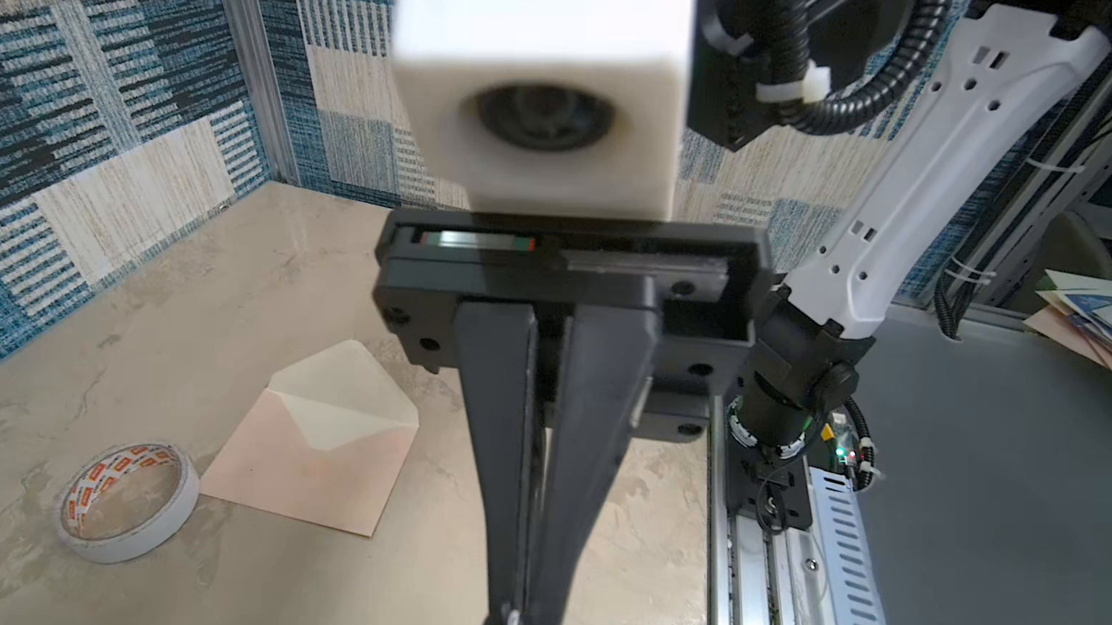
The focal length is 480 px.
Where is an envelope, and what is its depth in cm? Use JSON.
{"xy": [310, 461], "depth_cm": 43.9}
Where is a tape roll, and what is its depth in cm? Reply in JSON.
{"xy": [138, 538], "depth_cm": 36.5}
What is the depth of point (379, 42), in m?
0.679
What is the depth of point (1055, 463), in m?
0.486
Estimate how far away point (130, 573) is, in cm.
36.4
